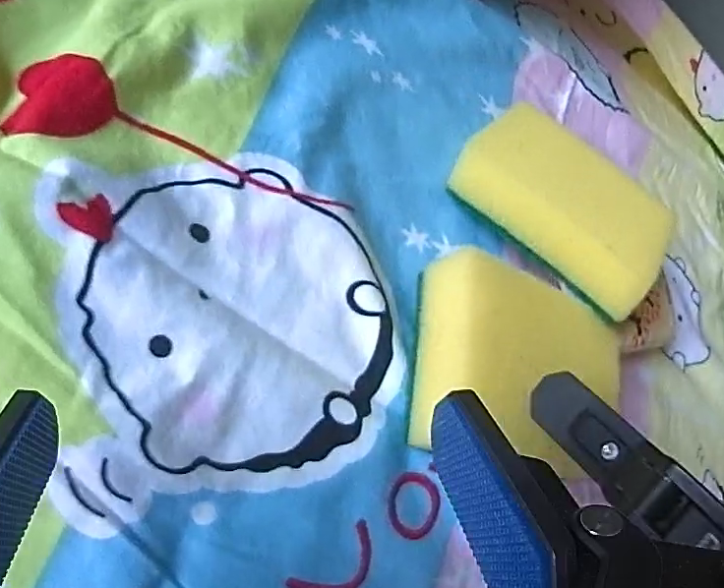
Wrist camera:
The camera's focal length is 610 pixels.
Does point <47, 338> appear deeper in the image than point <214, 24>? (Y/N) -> N
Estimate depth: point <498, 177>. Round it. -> 0.22 m
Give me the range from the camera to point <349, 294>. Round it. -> 0.19 m
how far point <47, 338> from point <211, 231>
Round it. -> 0.06 m
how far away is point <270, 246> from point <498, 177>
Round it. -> 0.09 m
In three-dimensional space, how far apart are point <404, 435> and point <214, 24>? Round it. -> 0.16 m
